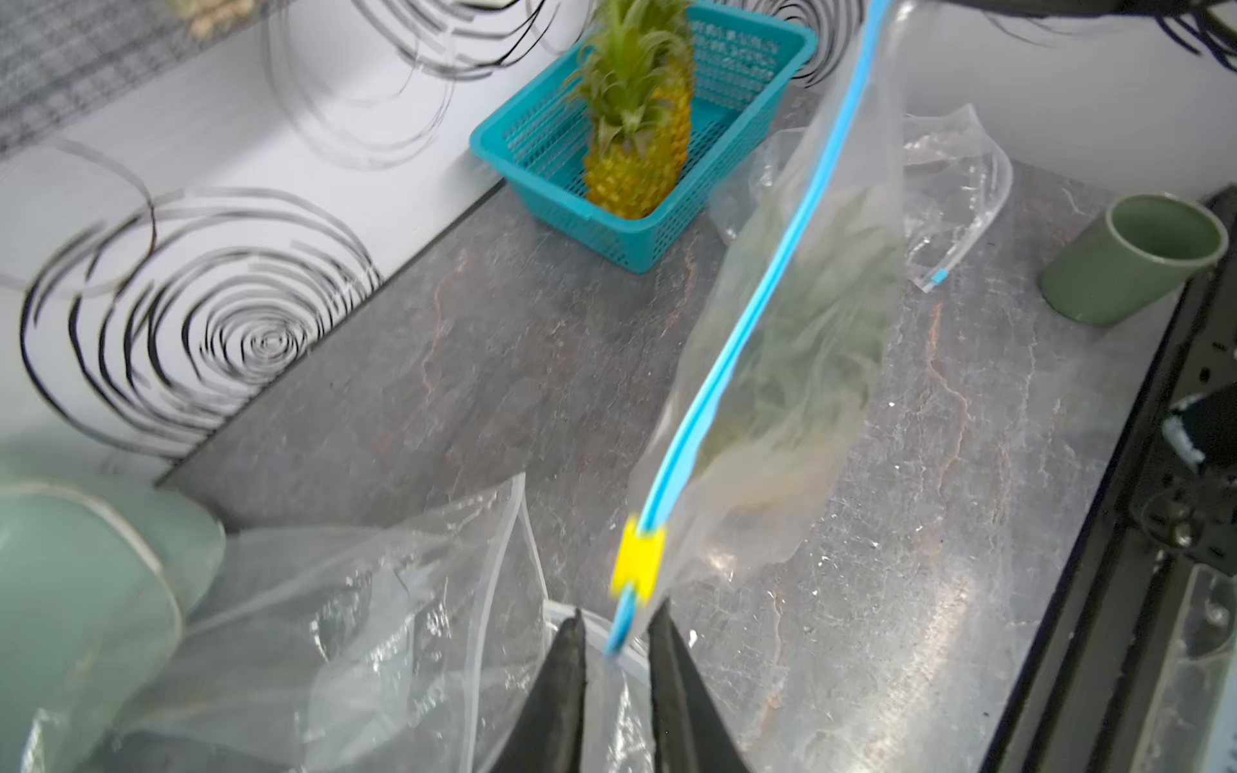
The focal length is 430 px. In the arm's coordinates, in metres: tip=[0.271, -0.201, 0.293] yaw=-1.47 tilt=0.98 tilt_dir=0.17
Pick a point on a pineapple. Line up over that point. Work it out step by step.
Pineapple: pixel (633, 87)
Spot straight below the gripper: (653, 644)
Offset right in the image ≈ 0.008 m (measured in the arm's xy plane; from this camera angle, the point appears left of the landing spot)
Offset up in the image ≈ 0.393 m
Image right, in the arm's axes = (cos(yaw), sin(yaw)) = (cos(-1.47), sin(-1.47)) = (0.101, -0.995)
Image up, in the arm's axes = (-sin(yaw), cos(yaw)) = (0.995, 0.101)
Move = offset right × image right + offset up × image up = 0.008 × (0.101, -0.995) + 0.393 × (0.995, 0.101) = (0.392, 0.032) m
New position = tip + move = (0.271, -0.201) + (0.392, 0.032) = (0.663, -0.169) m
Length of the move = √(0.392² + 0.032²) = 0.393 m
Lined up before the move (within 0.02 m)? 0.393 ≥ 0.02, so no
